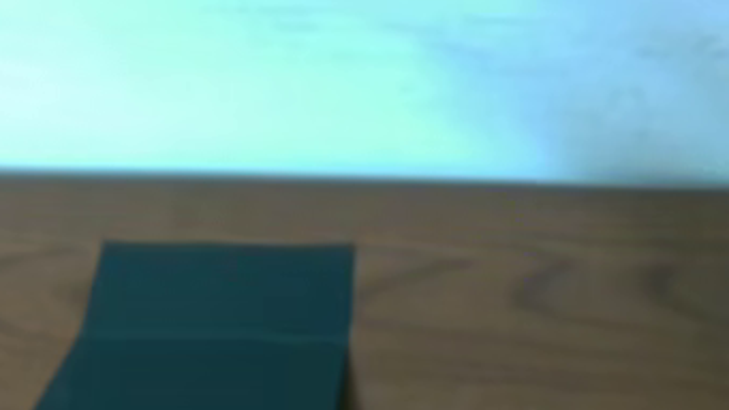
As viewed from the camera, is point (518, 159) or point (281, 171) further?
point (281, 171)

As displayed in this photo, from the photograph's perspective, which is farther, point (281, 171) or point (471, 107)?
point (281, 171)

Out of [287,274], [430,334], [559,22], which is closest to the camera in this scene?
[559,22]

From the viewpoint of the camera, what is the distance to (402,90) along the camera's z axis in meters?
0.492

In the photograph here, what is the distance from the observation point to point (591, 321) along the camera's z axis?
48.7cm

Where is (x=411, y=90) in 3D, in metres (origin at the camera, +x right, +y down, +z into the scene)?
(0.034, -0.079, 0.491)

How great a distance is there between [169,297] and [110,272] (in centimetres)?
5.7

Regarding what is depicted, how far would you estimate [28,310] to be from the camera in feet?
1.767

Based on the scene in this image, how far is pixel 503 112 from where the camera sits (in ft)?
1.635

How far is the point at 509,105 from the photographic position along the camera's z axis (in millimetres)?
492

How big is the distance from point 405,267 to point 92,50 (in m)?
0.270

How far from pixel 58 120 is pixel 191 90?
123mm

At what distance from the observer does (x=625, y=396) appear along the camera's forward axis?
45.6 centimetres

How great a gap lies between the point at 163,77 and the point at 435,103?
0.195 m

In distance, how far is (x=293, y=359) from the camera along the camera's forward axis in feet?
1.586

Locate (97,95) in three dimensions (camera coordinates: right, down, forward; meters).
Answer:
(-0.198, -0.081, 0.532)

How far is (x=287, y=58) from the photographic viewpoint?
0.481 m

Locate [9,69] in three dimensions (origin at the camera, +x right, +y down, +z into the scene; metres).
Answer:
(-0.257, -0.098, 0.521)

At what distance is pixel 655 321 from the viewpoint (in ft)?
1.580

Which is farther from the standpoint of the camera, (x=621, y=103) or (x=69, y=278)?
(x=69, y=278)

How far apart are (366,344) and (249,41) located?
22.4 cm

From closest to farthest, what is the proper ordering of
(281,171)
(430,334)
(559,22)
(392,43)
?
(559,22) < (392,43) < (430,334) < (281,171)

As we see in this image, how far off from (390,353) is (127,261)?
8.74 inches
